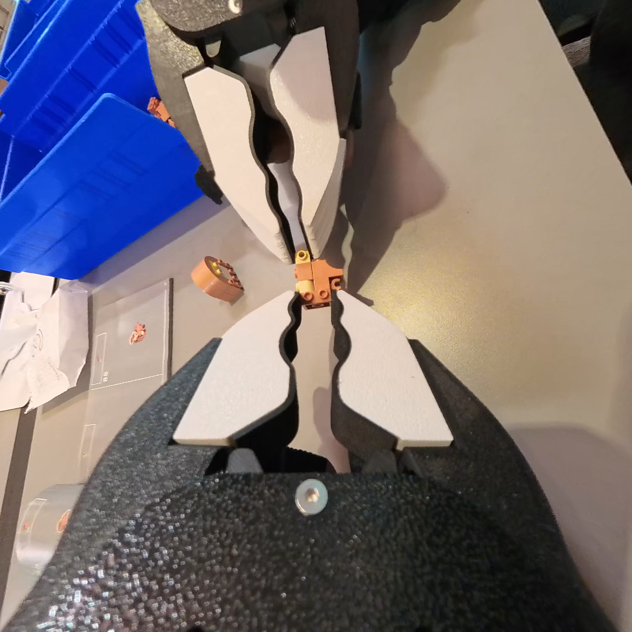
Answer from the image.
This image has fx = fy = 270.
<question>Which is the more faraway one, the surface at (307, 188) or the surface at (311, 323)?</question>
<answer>The surface at (311, 323).</answer>
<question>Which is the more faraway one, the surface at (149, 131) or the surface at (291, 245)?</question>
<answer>The surface at (149, 131).</answer>
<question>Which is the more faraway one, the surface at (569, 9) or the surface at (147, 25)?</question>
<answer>The surface at (569, 9).</answer>
